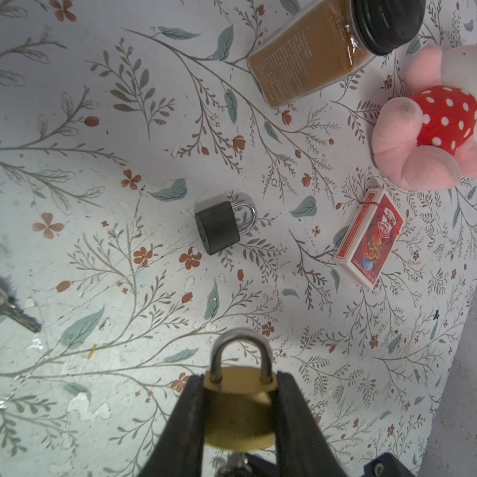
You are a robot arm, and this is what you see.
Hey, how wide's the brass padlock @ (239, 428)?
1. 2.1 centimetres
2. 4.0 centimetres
1.
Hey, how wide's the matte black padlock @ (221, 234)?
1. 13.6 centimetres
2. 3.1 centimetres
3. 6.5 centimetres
2.
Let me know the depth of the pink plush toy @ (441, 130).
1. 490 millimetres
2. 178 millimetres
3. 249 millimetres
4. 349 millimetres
3.
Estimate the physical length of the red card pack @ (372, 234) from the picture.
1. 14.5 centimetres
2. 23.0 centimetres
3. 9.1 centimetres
3.
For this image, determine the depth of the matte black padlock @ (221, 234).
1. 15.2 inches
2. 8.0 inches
2.
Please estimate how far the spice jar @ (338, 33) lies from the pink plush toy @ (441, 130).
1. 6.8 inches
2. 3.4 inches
1.
